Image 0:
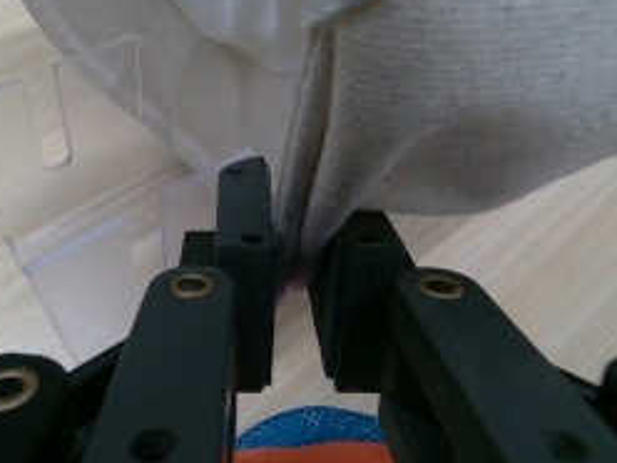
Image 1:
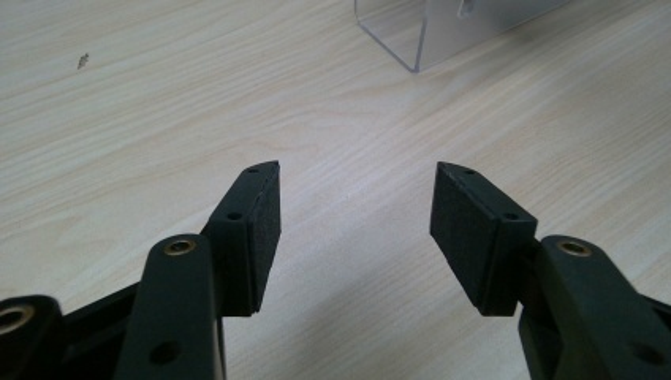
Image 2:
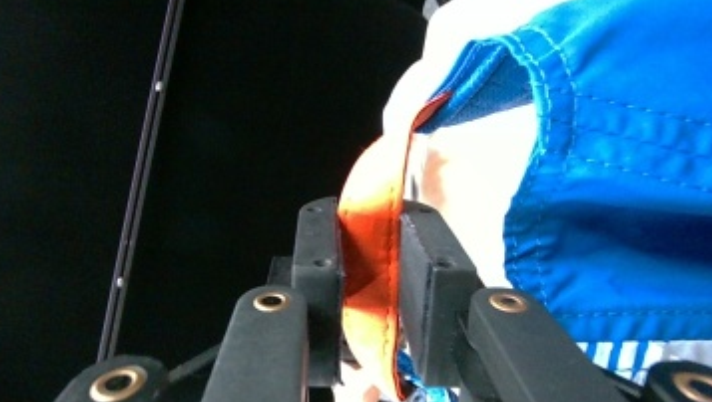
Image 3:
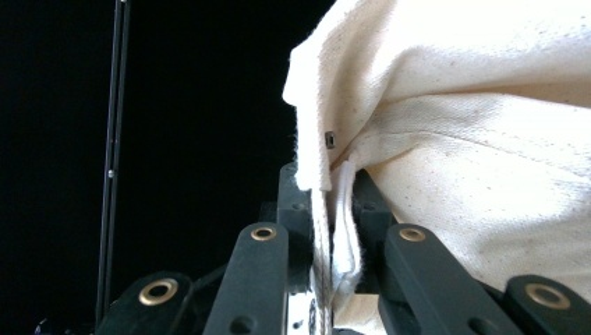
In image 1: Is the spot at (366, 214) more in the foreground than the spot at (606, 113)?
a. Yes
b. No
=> a
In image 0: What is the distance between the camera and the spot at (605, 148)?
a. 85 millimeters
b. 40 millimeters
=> a
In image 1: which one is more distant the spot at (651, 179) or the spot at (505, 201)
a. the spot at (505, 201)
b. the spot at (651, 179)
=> b
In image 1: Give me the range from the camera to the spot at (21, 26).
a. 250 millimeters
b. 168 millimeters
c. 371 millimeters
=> a
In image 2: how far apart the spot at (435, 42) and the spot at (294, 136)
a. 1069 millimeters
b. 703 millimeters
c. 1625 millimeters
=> b
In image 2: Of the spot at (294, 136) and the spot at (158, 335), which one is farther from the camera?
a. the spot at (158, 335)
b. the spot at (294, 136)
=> b
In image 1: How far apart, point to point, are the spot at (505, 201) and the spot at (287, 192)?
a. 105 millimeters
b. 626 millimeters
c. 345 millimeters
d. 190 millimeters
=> a
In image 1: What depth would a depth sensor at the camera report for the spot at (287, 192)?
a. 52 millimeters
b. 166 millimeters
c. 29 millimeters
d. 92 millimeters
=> b
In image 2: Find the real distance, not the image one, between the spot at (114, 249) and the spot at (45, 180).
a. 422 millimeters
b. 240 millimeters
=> b
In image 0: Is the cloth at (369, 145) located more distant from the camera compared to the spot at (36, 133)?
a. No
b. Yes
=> a
